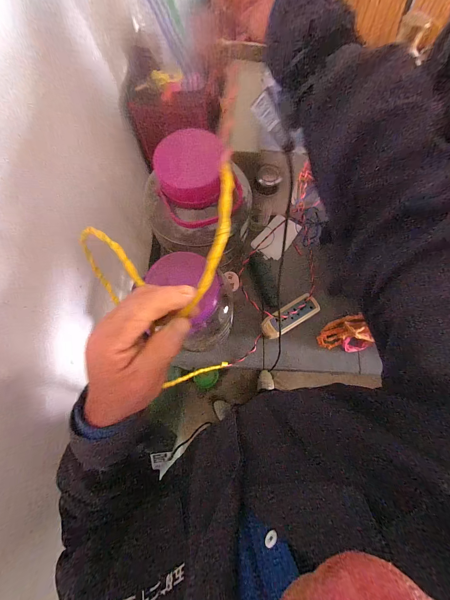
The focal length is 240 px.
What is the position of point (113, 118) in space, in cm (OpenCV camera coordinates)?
(-22.8, -36.9, 49.1)

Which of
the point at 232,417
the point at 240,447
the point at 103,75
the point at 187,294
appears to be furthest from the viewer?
the point at 103,75

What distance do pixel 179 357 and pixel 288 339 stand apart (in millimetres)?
305

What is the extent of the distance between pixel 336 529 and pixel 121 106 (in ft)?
2.581

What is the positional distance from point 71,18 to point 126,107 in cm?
15.6

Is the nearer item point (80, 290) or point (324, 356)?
point (80, 290)

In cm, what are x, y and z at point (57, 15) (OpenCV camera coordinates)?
(-23.9, -40.5, 34.4)

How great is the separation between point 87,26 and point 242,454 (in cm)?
71.6

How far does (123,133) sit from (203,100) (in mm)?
187

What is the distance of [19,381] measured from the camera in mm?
324

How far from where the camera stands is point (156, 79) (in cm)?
51.7

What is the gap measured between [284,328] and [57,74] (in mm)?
665

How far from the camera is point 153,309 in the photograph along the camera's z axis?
175mm

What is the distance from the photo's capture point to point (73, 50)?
38.1 cm

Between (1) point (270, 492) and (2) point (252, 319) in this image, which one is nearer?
(1) point (270, 492)

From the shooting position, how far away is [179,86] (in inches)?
19.64

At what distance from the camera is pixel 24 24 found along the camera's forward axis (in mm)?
302

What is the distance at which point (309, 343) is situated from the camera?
2.257ft

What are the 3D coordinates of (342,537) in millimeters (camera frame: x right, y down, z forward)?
(124, 251, 254)

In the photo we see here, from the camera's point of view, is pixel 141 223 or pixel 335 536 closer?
pixel 335 536

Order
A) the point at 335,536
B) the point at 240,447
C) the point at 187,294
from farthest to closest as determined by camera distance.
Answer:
1. the point at 240,447
2. the point at 335,536
3. the point at 187,294

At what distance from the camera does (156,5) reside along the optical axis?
14.94 inches

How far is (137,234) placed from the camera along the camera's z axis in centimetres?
62.1
